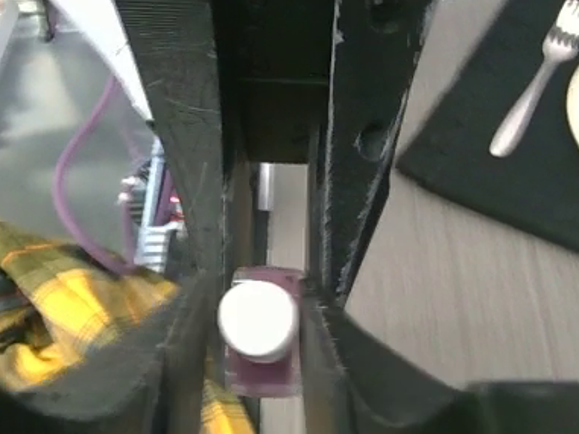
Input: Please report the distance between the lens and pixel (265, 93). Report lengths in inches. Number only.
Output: 6.7
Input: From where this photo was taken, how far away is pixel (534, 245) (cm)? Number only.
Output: 51.0
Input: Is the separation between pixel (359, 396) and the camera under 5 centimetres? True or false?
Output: false
